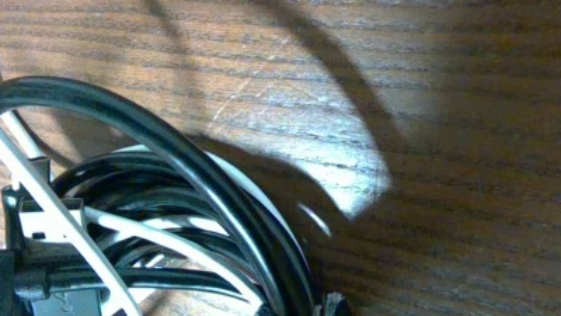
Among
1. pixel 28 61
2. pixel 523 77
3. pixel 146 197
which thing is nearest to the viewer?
pixel 523 77

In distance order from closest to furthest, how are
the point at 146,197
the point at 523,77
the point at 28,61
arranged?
the point at 523,77, the point at 146,197, the point at 28,61

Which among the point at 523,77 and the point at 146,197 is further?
the point at 146,197

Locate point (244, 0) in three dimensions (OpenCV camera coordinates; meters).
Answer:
(-0.007, -0.031, 0.091)

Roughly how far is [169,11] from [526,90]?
0.07 m

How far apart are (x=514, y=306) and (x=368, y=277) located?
0.03 m

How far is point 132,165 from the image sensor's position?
3.89 inches

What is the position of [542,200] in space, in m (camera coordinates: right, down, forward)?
(0.044, 0.007, 0.075)

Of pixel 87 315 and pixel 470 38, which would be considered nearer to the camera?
pixel 470 38

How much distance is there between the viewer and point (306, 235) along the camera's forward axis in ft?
0.32

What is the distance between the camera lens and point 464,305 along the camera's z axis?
8.5cm

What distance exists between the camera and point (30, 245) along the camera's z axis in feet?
0.33

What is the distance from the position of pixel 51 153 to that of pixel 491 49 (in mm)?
110

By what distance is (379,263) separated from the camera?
0.297 feet

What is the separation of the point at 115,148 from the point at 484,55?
0.280 ft

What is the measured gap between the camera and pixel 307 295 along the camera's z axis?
0.09 m

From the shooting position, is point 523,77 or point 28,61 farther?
point 28,61

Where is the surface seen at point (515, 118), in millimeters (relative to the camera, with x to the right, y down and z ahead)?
(39, -6, 75)

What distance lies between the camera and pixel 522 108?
7.4cm

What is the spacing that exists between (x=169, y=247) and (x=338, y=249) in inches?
1.44

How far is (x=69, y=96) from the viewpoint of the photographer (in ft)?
0.28

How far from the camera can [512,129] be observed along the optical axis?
7.5 centimetres
